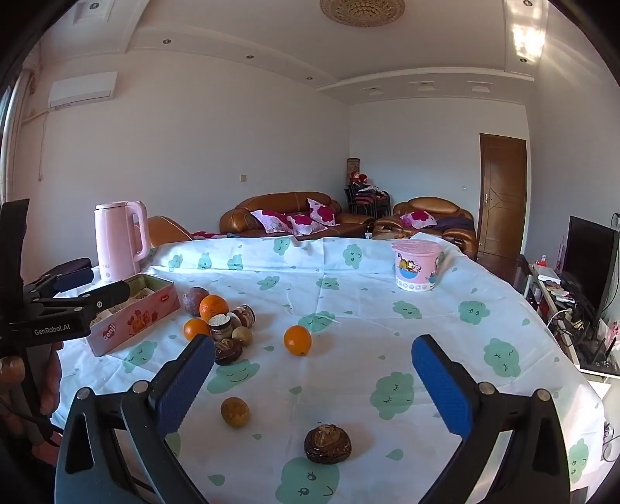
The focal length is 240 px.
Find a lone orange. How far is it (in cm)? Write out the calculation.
Pixel: (297, 340)
Edges: (283, 340), (312, 340)
Apparent span = 312 - 283 = 29 px
Real span ~ 3.5 cm
Distance from the camera = focal length * real span / apparent span = 240 * 3.5 / 29 = 29.0 cm
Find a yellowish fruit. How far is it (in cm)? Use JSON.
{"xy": [235, 412], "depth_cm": 17.3}
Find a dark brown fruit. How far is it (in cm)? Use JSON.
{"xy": [328, 442], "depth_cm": 14.6}
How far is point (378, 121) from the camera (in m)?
3.91
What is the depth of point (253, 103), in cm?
263.7
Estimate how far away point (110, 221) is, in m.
0.47
